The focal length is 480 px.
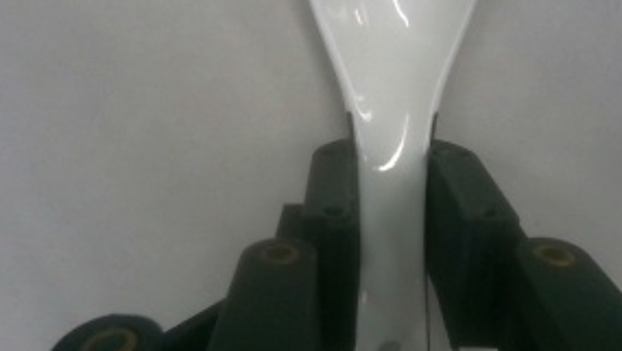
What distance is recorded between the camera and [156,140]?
118 millimetres

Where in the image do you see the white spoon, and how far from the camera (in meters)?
(393,5), 0.084 meters

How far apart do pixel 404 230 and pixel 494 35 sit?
0.178 feet

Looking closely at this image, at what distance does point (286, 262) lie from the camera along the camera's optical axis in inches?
2.64

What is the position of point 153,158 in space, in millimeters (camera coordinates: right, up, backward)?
(-38, 4, -118)

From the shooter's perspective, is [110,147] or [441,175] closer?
[441,175]

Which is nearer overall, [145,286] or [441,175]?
[441,175]

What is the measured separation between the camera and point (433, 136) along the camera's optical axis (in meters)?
0.089

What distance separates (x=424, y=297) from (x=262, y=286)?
41 millimetres

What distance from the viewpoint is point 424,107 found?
0.086 m

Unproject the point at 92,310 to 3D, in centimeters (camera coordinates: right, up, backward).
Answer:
(-5.2, -3.2, -12.0)

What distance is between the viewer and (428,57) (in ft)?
0.277

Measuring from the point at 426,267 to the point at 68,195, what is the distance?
87 millimetres

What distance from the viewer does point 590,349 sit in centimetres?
4.9

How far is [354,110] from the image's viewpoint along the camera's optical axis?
86mm

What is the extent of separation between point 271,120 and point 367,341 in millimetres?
54

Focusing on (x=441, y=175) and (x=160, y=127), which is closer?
(x=441, y=175)

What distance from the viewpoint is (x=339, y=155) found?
0.286 ft
